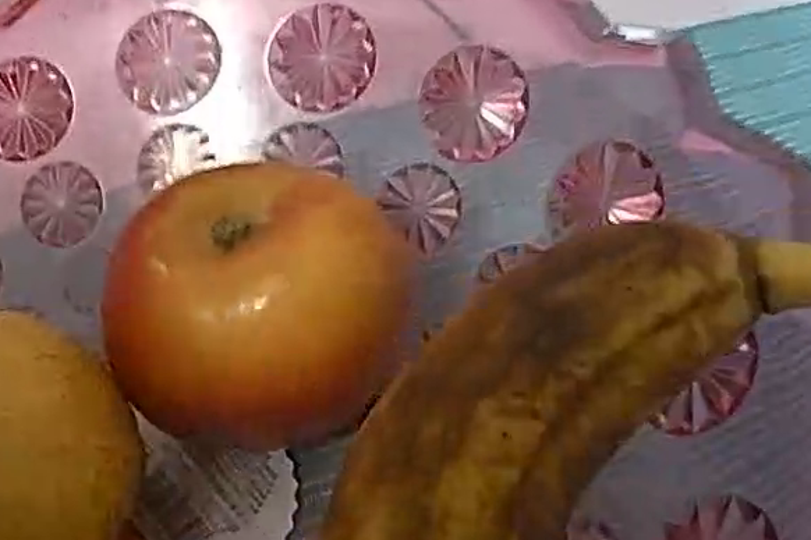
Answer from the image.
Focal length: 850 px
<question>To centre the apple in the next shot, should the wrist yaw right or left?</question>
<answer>Left.</answer>
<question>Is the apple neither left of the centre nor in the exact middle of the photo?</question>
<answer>No.</answer>
